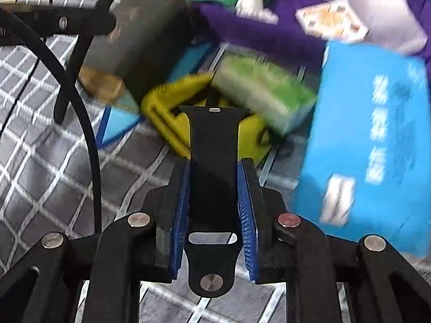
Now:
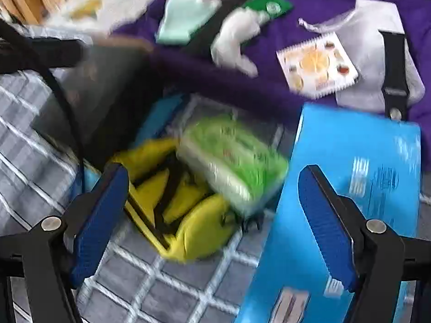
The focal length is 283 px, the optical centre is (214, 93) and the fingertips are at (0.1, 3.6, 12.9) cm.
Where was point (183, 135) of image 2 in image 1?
[217, 69]
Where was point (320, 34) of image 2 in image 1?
[332, 0]
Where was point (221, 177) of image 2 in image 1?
[259, 97]
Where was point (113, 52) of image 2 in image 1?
[151, 0]
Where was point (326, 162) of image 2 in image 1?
[349, 94]
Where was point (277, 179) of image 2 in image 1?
[308, 103]
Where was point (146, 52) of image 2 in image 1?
[183, 1]
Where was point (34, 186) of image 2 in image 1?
[58, 127]
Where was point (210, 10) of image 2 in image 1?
out of view
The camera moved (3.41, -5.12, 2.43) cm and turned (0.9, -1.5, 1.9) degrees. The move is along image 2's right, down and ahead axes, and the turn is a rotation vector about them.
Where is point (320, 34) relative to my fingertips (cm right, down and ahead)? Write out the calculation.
Same point in image 1: (332, 0)
Lens distortion: too large to triangulate
Depth by eye ≈ 27.9 cm
Right of the camera ≈ 11.1 cm
Down from the camera ≈ -6.3 cm
From the fingertips = (right, down, depth) - fingertips = (11.1, -6.3, 27.9) - (0.1, 3.6, 12.9) = (11.0, -9.9, 15.0) cm
Between the fingers? no
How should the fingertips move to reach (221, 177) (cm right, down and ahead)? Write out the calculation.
Same point in image 1: (259, 97)
Lens distortion: small
Without the rotation = (259, 97) rotated by (-0.9, 1.5, -1.9) degrees = (267, 100)
Disparity in y = 100 - 177 = -77 px
Pixels from centre = 100 - 93 = 7 px
Depth = (focal length * move down - pixels from centre * move ahead) / disparity = (283 * (-5.12) - 7 * 2.43) / (-77) = (-1448.96 - 17.01) / (-77) = -1465.97 / (-77) = 19.0 cm
Right of the camera = (x - centre x) * depth / focal length = (221 - 214) * 19.0 / 283 = 0.5 cm
Down from the camera = (y - centre y) * depth / focal length = (177 - 93) * 19.0 / 283 = 5.6 cm
From the fingertips = (right, down, depth) - fingertips = (0.5, 5.6, 19.0) - (0.1, 3.6, 12.9) = (0.4, 2.0, 6.1) cm
Between the fingers? no
